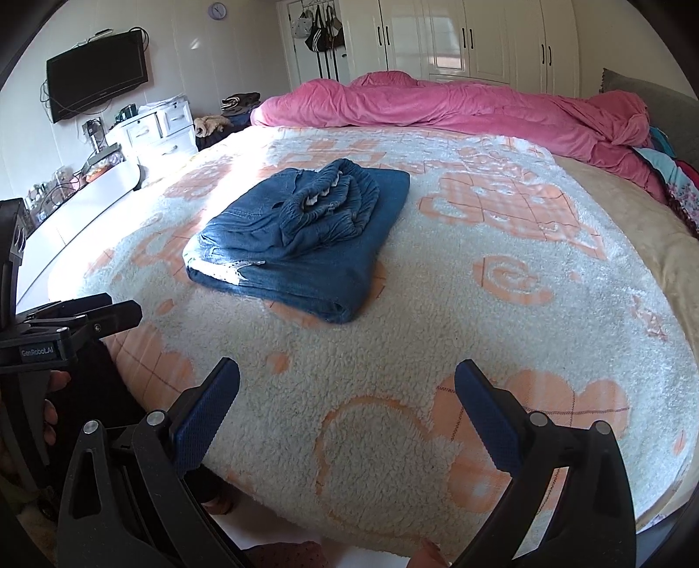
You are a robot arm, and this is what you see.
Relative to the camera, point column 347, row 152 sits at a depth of 49.5 cm.
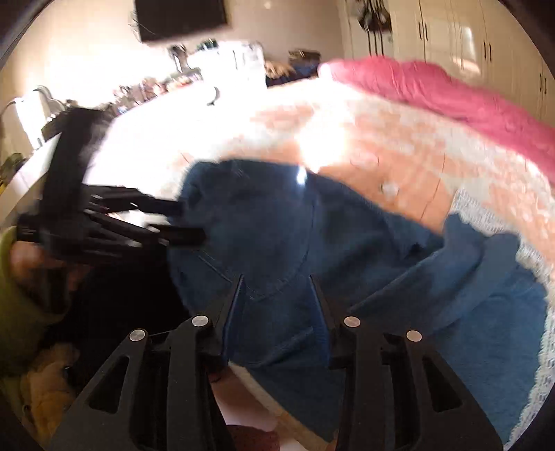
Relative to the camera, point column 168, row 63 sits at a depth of 110.3 cm.
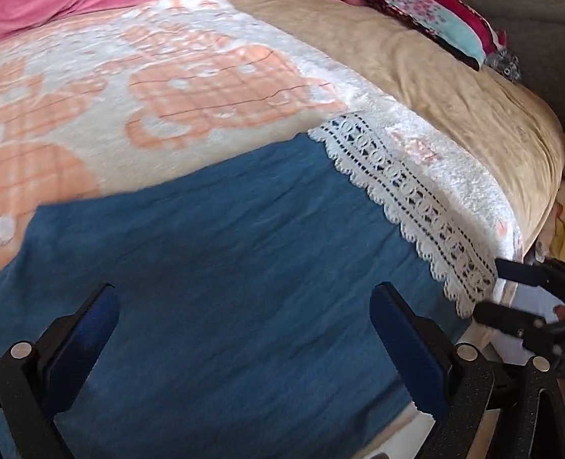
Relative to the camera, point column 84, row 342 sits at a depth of 7.3 cm.
